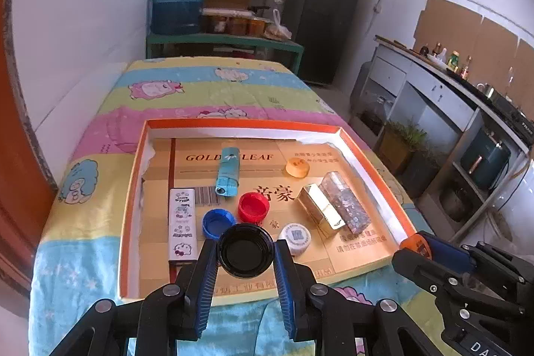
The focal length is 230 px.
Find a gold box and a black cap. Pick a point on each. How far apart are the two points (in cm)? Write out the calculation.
Gold box: at (310, 197), depth ≈ 23.8 cm
Black cap: at (246, 247), depth ≈ 11.9 cm
Difference across the image ≈ 7.1 cm
Depth difference = 23.8 - 11.9 = 11.9 cm
Total distance = √(difference across the image² + depth difference²) = √(7.1² + 11.9²) = 13.9 cm
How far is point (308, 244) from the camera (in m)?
0.202
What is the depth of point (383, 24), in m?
1.480
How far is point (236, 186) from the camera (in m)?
0.229
